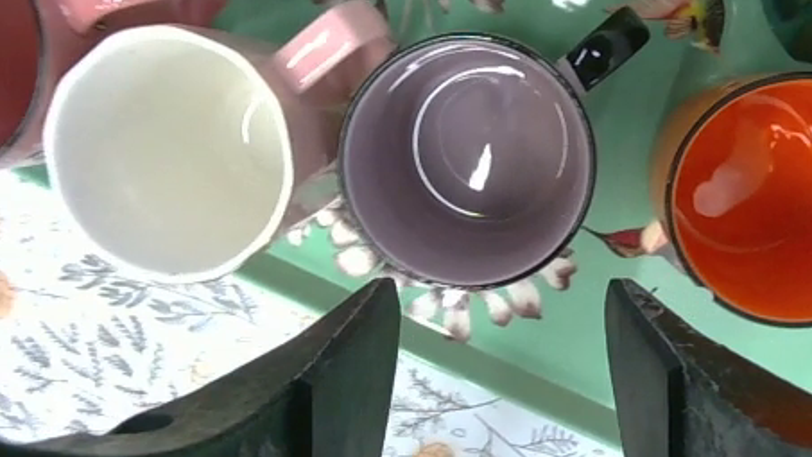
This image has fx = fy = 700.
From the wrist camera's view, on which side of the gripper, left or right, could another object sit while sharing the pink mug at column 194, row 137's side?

left

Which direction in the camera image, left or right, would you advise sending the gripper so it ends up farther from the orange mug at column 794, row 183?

left

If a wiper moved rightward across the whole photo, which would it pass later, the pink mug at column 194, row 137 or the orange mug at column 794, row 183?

the orange mug

